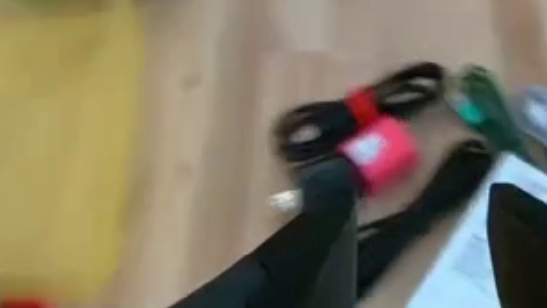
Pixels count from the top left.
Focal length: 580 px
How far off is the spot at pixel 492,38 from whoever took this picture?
0.438 m
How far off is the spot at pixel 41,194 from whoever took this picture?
0.418 m
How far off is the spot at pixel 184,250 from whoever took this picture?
0.385 m
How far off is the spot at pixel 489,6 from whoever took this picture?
0.454 m
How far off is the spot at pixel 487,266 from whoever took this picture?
0.323 m
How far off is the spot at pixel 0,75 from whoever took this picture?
0.476 m
